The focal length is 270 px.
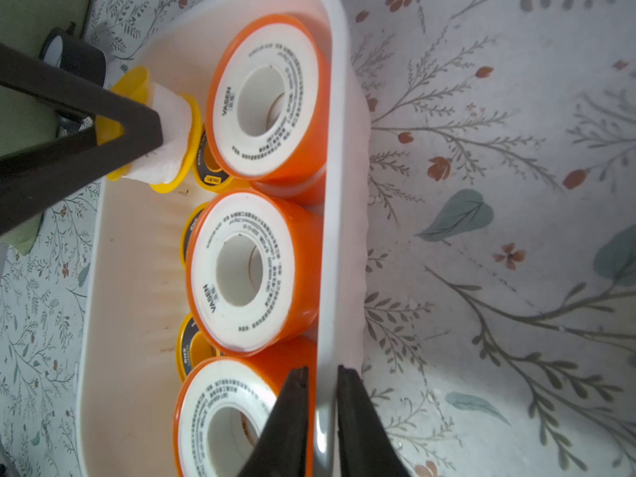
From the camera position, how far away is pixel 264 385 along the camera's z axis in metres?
0.111

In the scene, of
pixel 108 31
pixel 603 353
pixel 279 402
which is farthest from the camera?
pixel 108 31

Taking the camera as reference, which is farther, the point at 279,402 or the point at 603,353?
the point at 603,353

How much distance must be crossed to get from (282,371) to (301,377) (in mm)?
33

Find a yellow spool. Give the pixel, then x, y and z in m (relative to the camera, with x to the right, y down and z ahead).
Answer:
[168, 136], at (-0.078, -0.050, 0.140)

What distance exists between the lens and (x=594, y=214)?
10.5 cm

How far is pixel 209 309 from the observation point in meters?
0.135

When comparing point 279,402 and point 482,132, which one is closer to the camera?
point 279,402

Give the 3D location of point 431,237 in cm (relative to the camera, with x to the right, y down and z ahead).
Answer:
(5.7, -0.1, 13.4)

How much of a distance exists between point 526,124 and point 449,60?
5.0cm

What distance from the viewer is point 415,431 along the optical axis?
0.428 ft

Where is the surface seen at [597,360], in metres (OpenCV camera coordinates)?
(0.107, 0.044, 0.101)

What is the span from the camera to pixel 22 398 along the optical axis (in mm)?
366

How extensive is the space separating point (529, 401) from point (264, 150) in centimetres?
15.3

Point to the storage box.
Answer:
(334,206)

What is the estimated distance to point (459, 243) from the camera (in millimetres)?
127

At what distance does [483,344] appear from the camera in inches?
4.72

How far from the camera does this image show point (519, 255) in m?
0.116
